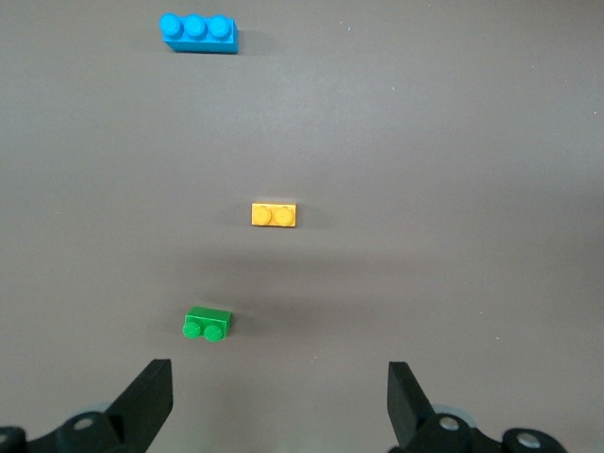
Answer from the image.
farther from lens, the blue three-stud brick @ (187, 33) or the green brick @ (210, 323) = green brick
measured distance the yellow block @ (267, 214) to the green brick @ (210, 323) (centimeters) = 18.2
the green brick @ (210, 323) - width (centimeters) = 6.2
